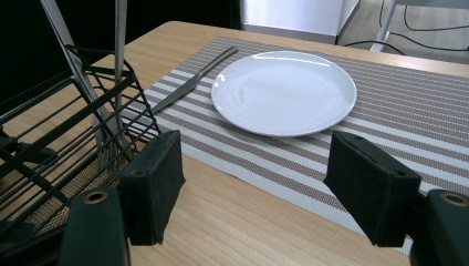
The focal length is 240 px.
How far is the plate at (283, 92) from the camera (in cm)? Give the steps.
True span ≈ 19.6 cm
Edges: (211, 94), (356, 94)
Span in pixels = 356 − 211 = 145 px
Depth = focal length × true span / span in pixels = 240 × 19.6 / 145 = 32.4 cm
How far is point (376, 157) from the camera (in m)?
0.077
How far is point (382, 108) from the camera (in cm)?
31.7
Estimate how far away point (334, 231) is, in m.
0.214
